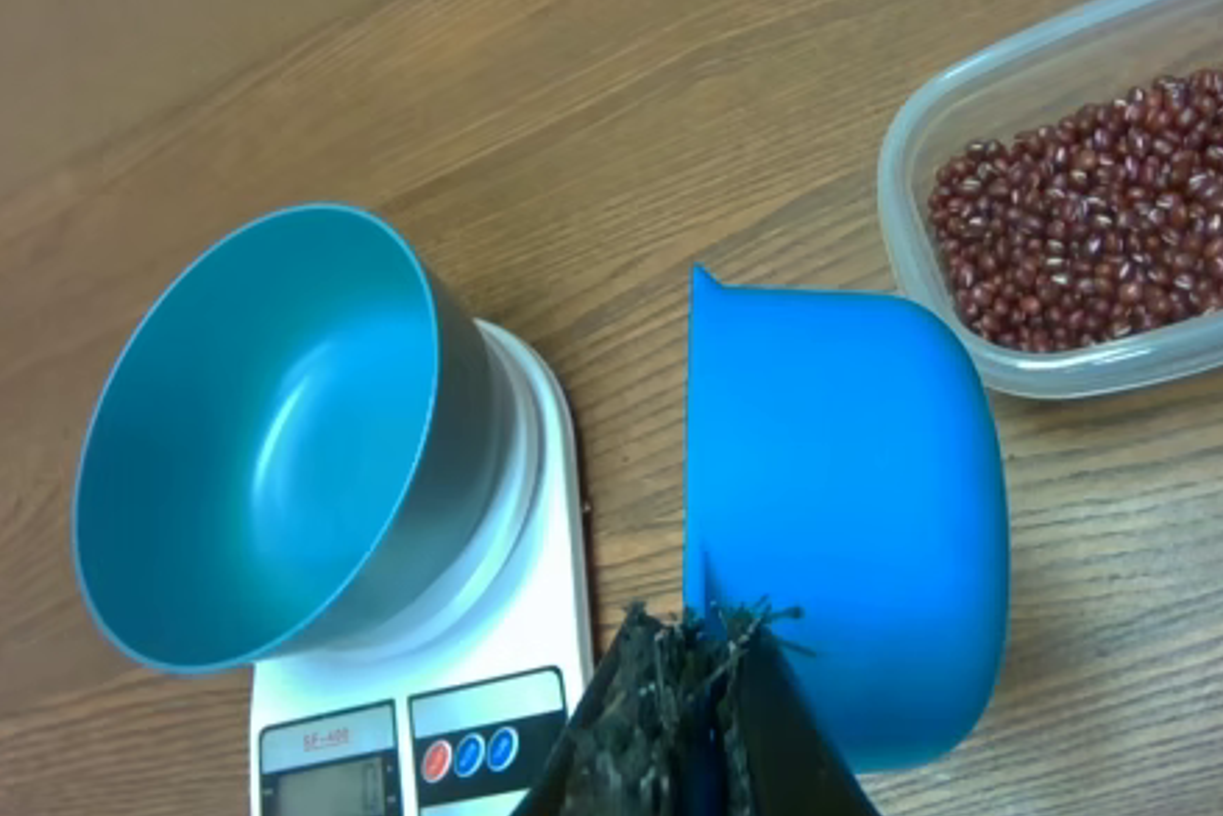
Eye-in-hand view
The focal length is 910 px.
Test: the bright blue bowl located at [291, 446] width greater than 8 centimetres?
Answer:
Yes
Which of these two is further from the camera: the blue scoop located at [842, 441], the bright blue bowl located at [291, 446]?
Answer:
The bright blue bowl
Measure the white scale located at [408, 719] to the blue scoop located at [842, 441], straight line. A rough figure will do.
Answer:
Roughly 30 centimetres
